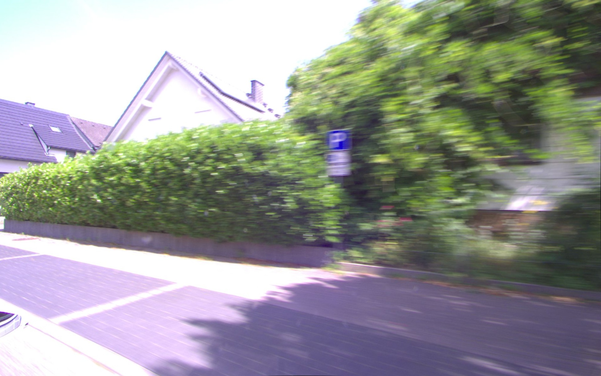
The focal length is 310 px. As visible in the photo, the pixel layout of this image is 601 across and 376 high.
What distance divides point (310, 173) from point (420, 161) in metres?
2.09

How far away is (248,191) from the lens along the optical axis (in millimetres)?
6642

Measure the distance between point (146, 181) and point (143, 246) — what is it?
226cm

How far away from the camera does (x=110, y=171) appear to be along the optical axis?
873 cm

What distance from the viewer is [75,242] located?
9811 mm

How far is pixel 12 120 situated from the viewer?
87.7ft

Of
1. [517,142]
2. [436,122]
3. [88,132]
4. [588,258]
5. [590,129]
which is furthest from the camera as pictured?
[88,132]

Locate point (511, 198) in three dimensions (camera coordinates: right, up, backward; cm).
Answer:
(477, -10, -694)

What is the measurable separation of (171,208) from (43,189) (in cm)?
698

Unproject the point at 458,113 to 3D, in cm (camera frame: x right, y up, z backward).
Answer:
(312, 152, -607)

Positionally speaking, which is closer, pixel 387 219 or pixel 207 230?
pixel 387 219

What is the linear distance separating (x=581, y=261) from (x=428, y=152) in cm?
287

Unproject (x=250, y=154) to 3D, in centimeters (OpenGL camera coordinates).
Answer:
(-107, 79, -654)

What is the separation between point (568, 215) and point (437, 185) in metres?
2.01

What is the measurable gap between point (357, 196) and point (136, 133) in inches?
607

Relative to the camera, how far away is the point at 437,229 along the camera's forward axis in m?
6.14

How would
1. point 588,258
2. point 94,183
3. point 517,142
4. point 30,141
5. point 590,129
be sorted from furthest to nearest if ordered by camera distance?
point 30,141 > point 94,183 > point 517,142 > point 590,129 > point 588,258

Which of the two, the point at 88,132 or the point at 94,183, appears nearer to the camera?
the point at 94,183

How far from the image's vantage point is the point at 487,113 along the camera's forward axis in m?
6.67

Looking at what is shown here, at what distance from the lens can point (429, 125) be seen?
555cm

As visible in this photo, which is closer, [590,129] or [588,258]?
[588,258]

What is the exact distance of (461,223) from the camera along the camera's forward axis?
21.1 feet

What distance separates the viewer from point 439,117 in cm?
597
